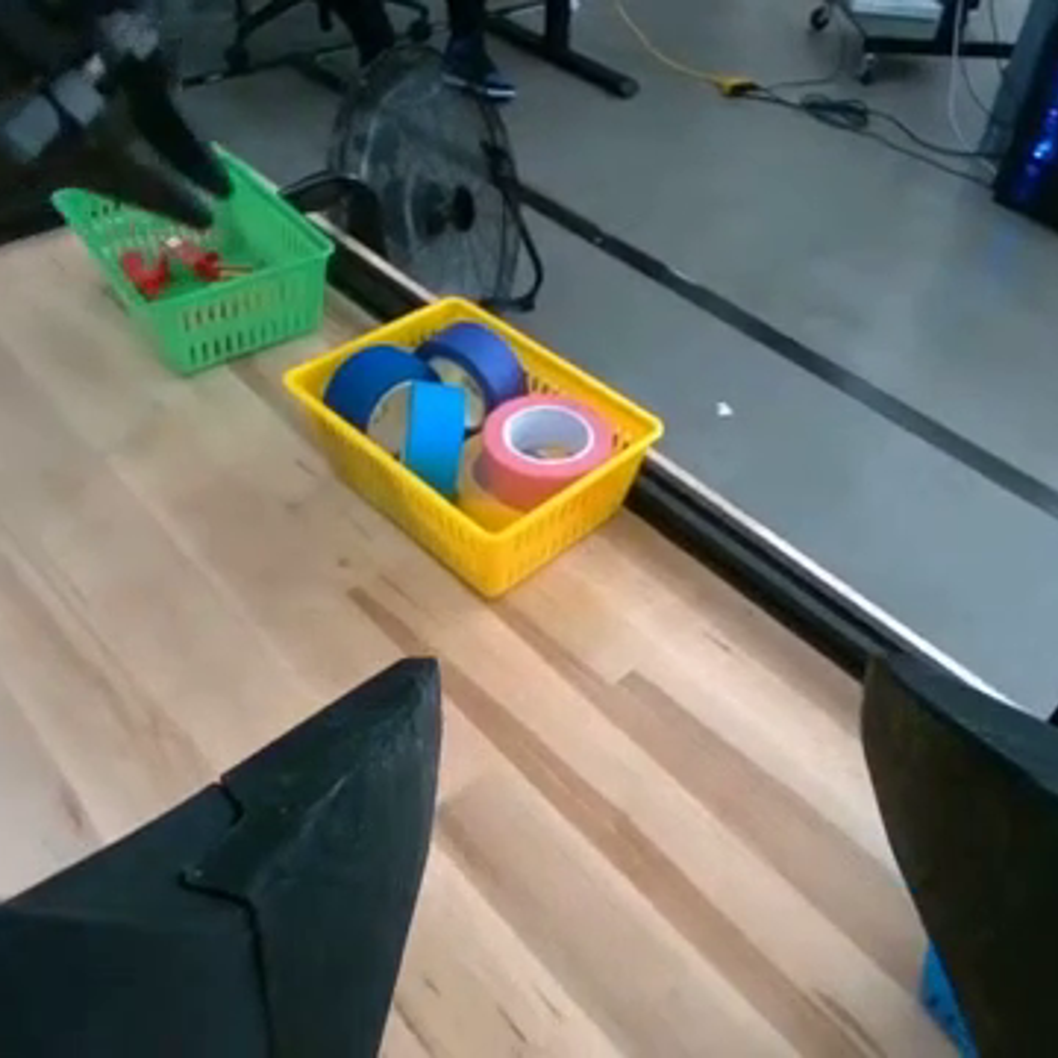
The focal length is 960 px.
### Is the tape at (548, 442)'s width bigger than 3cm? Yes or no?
yes

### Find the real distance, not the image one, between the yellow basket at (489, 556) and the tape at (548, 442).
7.7cm

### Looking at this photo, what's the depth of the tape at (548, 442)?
45.5cm

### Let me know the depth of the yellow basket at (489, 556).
40.4cm

